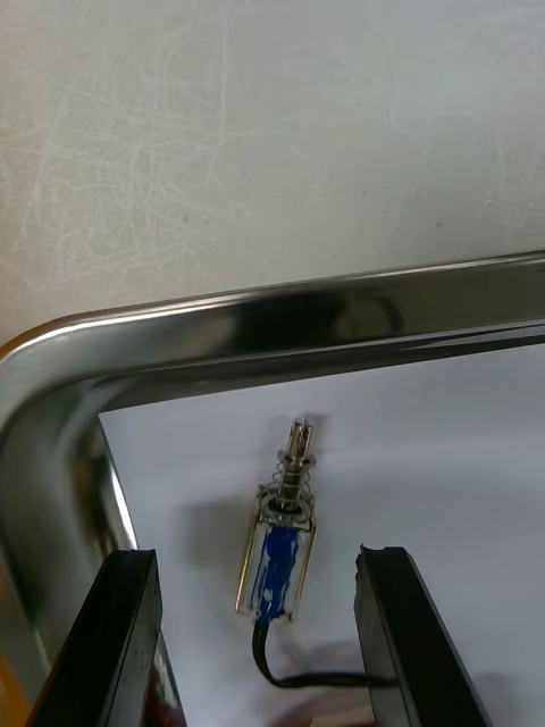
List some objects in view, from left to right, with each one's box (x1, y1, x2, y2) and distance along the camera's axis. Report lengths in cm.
- silver metal tray: [0, 253, 545, 699]; 10.4 cm
- small metal solenoid: [236, 420, 316, 624]; 10.7 cm

